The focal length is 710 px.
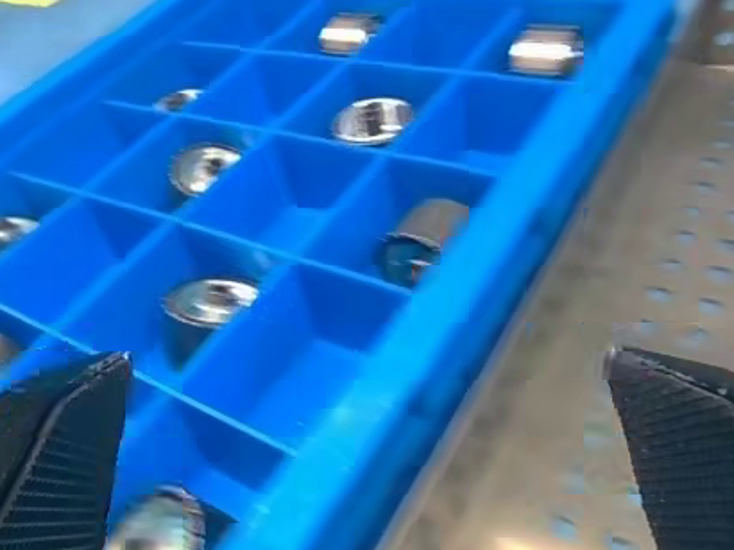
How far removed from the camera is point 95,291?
0.724 feet

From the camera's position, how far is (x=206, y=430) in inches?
7.50

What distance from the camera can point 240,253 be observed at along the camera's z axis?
23.2 centimetres

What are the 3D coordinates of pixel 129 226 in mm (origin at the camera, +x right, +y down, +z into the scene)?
(-89, -18, 259)

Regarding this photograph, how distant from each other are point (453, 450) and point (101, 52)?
9.38 inches

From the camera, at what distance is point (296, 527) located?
13.0 centimetres

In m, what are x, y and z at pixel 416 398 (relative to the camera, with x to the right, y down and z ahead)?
(0.010, 0.027, 0.154)

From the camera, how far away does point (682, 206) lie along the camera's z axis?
0.280 metres

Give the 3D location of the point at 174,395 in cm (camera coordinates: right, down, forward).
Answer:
(-5.2, 3.3, 18.7)

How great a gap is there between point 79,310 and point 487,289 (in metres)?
0.126

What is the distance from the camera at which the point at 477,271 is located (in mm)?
174

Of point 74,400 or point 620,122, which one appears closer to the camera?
point 74,400

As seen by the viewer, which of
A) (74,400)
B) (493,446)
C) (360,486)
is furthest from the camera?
(493,446)

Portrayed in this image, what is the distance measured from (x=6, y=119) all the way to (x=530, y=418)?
0.233 m

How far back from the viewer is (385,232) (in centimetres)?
25.9

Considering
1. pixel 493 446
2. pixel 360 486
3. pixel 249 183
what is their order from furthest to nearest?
1. pixel 249 183
2. pixel 493 446
3. pixel 360 486

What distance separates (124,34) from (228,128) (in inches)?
3.47

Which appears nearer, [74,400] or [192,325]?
[74,400]

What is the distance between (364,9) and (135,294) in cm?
19.6

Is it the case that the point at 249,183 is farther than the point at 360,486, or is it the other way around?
the point at 249,183

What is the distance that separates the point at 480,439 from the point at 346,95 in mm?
163

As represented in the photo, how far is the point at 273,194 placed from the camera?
281 millimetres

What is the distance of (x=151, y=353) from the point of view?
24.2cm
